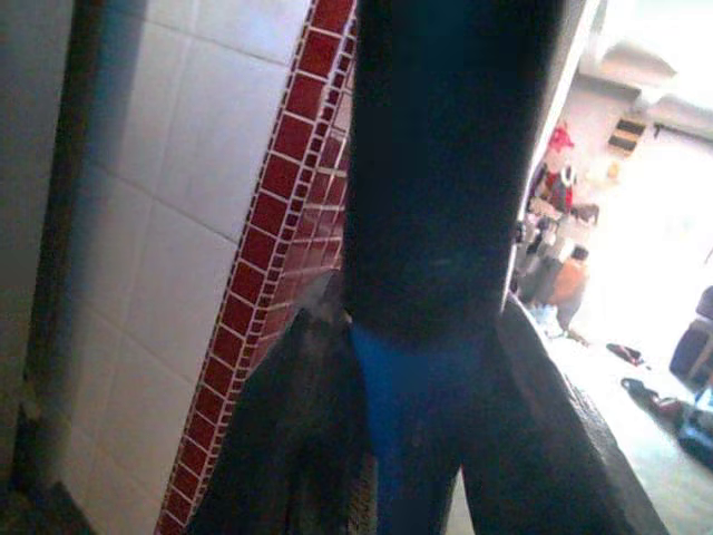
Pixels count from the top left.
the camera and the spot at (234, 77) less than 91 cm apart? Yes.
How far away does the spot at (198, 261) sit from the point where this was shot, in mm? About 655 mm.
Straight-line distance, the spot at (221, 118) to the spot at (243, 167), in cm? About 7.7 cm.
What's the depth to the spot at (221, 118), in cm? About 61.1 cm.
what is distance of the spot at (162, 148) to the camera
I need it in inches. About 26.4 in.
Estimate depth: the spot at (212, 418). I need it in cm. About 65.8 cm.
